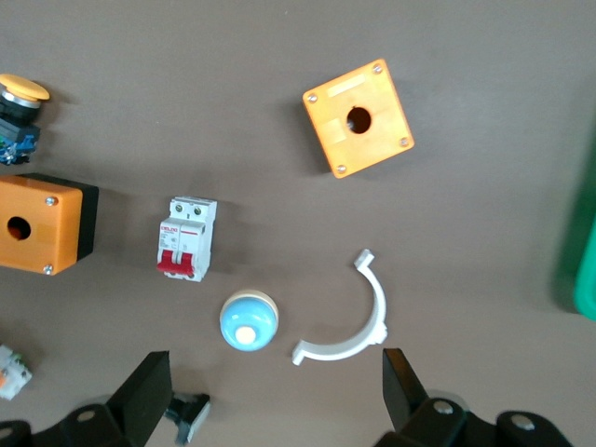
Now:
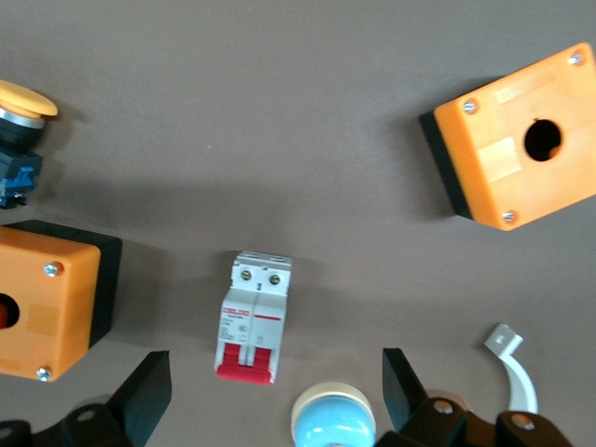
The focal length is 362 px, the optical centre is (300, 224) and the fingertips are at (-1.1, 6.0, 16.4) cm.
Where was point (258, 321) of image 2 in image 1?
[183, 235]
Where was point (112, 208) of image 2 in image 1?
[90, 165]
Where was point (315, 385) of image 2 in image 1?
[237, 291]
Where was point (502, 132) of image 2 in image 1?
[332, 115]
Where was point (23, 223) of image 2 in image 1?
[28, 174]
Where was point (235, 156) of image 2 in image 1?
[175, 129]
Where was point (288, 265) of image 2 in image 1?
[208, 203]
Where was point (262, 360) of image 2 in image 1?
[186, 260]
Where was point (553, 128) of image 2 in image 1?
[366, 112]
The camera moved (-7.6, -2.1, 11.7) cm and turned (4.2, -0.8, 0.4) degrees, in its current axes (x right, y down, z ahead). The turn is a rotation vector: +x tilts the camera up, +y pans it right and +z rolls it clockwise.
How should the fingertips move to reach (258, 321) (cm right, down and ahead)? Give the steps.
Match in image 1: (183, 235)
Lens distortion: small
Corrected for the turn = (183, 235) rotated by (-4.2, 0.8, -0.4) degrees = (188, 262)
Disparity in x = 188 - 258 = -70 px
Pixels from centre = 188 - 300 = -112 px
Depth = (focal length * move right - pixels from centre * move ahead) / disparity = (362 * (-7.6) - (-112) * 11.7) / (-70) = (-2751.2 - (-1310.4)) / (-70) = -1440.8 / (-70) = 20.6 cm
Right of the camera = (x - centre x) * depth / focal length = (258 - 300) * 20.6 / 362 = -2.4 cm
Down from the camera = (y - centre y) * depth / focal length = (321 - 224) * 20.6 / 362 = 5.5 cm
From the fingertips = (right, down, depth) - fingertips = (-2.4, 5.5, 20.6) - (-1.1, 6.0, 16.4) = (-1.3, -0.5, 4.2) cm
If I closed now, would that point be between the fingertips? no
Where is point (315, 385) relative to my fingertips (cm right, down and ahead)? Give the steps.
Match in image 1: (237, 291)
Lens distortion: small
Corrected for the turn = (237, 291) rotated by (-4.2, 0.8, -0.4) degrees = (242, 319)
Disparity in x = 242 - 315 = -73 px
Pixels from centre = 242 - 300 = -58 px
Depth = (focal length * move right - pixels from centre * move ahead) / disparity = (362 * (-7.6) - (-58) * 11.7) / (-73) = (-2751.2 - (-678.6)) / (-73) = -2072.6 / (-73) = 28.4 cm
Right of the camera = (x - centre x) * depth / focal length = (315 - 300) * 28.4 / 362 = 1.2 cm
Down from the camera = (y - centre y) * depth / focal length = (385 - 224) * 28.4 / 362 = 12.6 cm
From the fingertips = (right, down, depth) - fingertips = (1.2, 12.6, 28.4) - (-1.1, 6.0, 16.4) = (2.3, 6.6, 12.0) cm
If I closed now, would that point be between the fingertips? no
